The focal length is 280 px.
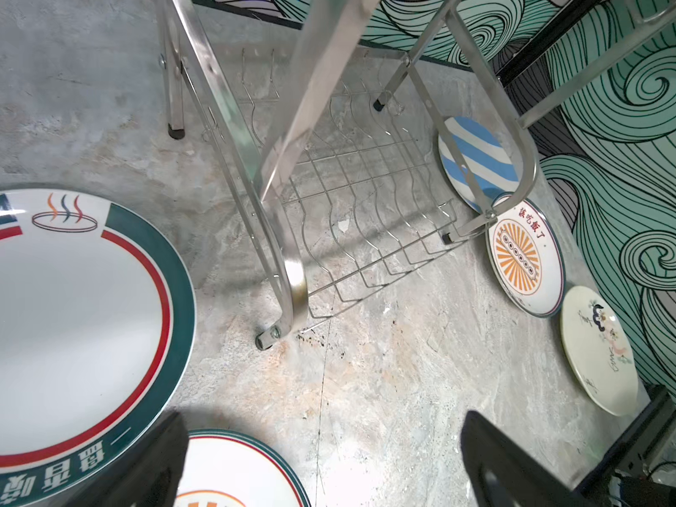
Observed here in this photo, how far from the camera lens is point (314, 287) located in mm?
316

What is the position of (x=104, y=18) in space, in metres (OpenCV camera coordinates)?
(-0.257, -0.241, 0.305)

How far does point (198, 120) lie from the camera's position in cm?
31.7

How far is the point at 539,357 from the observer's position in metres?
0.451

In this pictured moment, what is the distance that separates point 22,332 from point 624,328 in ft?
3.120

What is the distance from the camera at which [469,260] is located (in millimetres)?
450

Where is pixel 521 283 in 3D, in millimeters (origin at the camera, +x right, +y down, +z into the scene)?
(300, 47, 480)

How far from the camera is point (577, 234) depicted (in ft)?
2.243

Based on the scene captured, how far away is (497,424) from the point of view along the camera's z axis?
1.215ft

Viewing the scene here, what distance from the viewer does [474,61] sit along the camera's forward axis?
33.6 cm

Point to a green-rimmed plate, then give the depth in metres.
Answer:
(43,316), 0.202 metres

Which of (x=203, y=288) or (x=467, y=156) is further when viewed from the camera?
(x=467, y=156)

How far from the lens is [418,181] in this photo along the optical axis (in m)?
0.455

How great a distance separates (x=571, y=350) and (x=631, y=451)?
16.8 centimetres

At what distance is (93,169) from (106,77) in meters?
0.103

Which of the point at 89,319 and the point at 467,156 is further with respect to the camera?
the point at 467,156

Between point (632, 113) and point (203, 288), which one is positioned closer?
point (203, 288)

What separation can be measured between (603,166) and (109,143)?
2.853 ft
